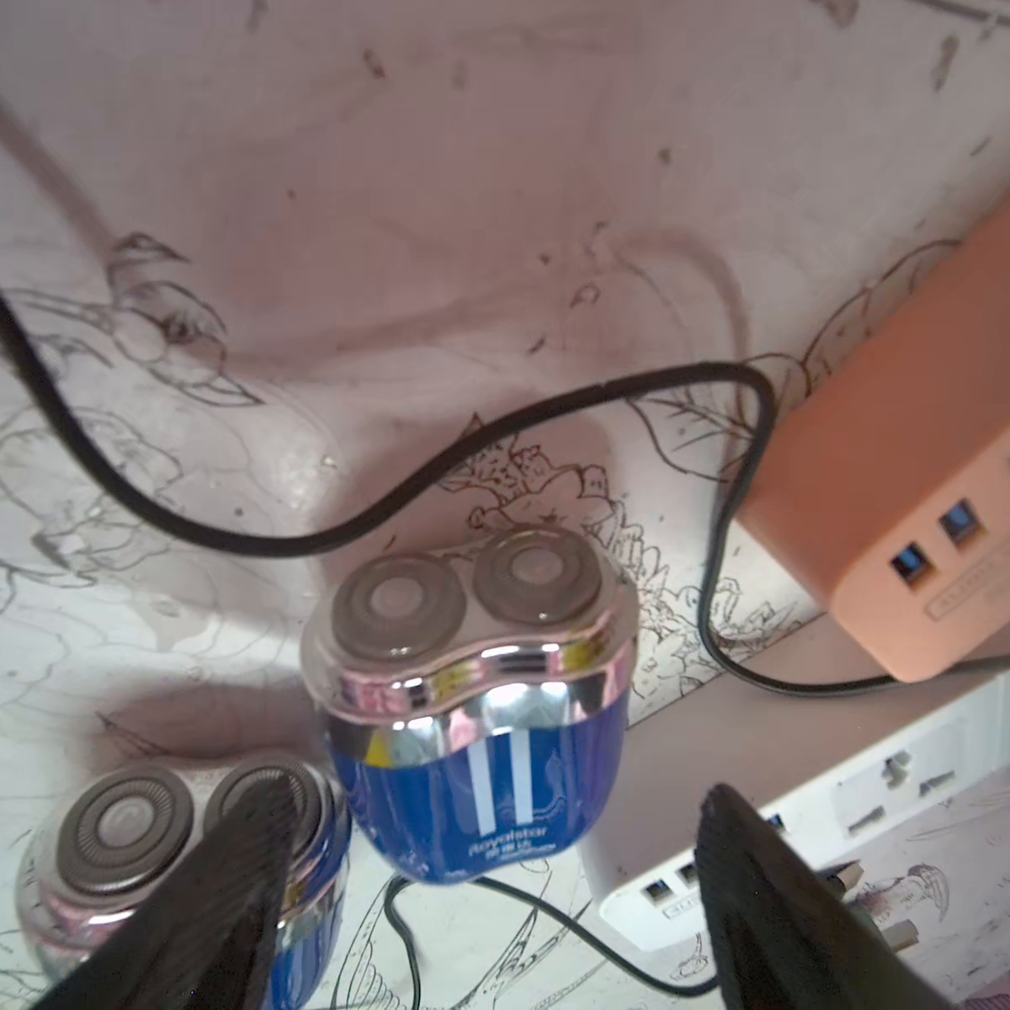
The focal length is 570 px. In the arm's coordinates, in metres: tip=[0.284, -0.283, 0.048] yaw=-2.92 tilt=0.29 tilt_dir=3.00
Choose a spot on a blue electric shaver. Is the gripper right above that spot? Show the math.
Blue electric shaver: pixel (469, 743)
Going straight down, the gripper lands at: (492, 789)
Gap right in the picture ≈ -0.003 m
Gap up in the picture ≈ 0.012 m
Picture right, in the arm's axes = (cos(yaw), sin(yaw)) = (cos(-2.92), sin(-2.92)) = (-0.976, -0.220)
Picture up, in the arm's axes = (-sin(yaw), cos(yaw)) = (0.220, -0.976)
Move = gap right · picture right + gap up · picture up = -0.003 · (-0.976, -0.220) + 0.012 · (0.220, -0.976) = (0.006, -0.011) m
Goal = tip + move = (0.284, -0.283) + (0.006, -0.011) = (0.290, -0.294) m
Distance to move = √(0.006² + (-0.011)²) = 0.013 m
Lined up (within 0.02 m)? 0.013 < 0.02, so yes
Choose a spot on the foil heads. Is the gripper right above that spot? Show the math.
Foil heads: pixel (400, 613)
Going straight down, the gripper lands at: (492, 789)
Gap right in the picture ≈ -0.011 m
Gap up in the picture ≈ 0.031 m
Picture right, in the arm's axes = (cos(yaw), sin(yaw)) = (cos(-2.92), sin(-2.92)) = (-0.976, -0.220)
Picture up, in the arm's axes = (-sin(yaw), cos(yaw)) = (0.220, -0.976)
Move = gap right · picture right + gap up · picture up = -0.011 · (-0.976, -0.220) + 0.031 · (0.220, -0.976) = (0.018, -0.028) m
Goal = tip + move = (0.284, -0.283) + (0.018, -0.028) = (0.302, -0.311) m
Distance to move = √(0.018² + (-0.028)²) = 0.033 m
Lined up (within 0.02 m)? 0.033 ≥ 0.02, so no
